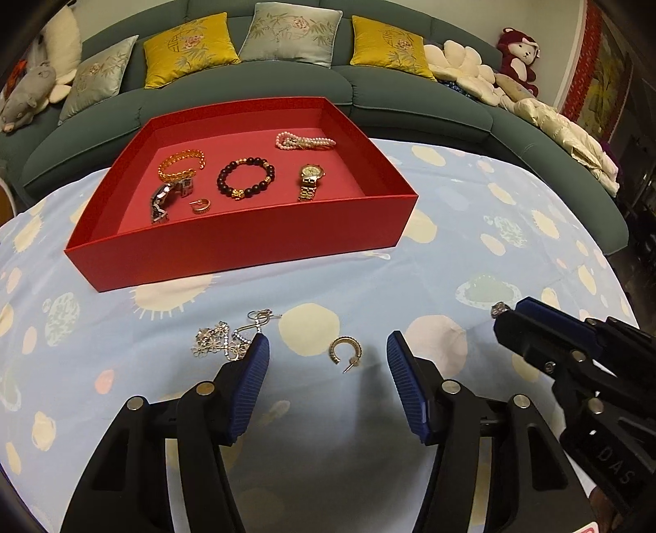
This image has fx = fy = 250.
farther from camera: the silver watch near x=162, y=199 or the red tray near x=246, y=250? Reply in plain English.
Out of the silver watch near x=162, y=199 and the red tray near x=246, y=250, the one further from the camera is the silver watch.
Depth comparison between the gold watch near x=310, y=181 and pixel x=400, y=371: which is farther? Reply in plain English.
Of the gold watch near x=310, y=181 and pixel x=400, y=371, the one with the larger depth is the gold watch near x=310, y=181.
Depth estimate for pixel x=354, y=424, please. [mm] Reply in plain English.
In this image, the depth of pixel x=354, y=424 is roughly 115 mm.
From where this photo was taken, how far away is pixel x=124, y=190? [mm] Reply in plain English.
In camera coordinates, pixel x=124, y=190 has a depth of 177 mm.
